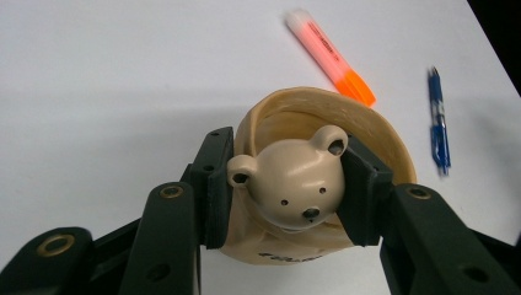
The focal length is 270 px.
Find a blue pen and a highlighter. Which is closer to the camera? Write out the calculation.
Blue pen: pixel (439, 129), depth ≈ 29.6 cm
Highlighter: pixel (349, 84), depth ≈ 25.3 cm
Depths: 25.3 < 29.6
Closer to the camera: highlighter
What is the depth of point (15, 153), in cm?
14.3
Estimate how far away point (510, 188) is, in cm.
33.0
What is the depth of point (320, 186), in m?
0.086
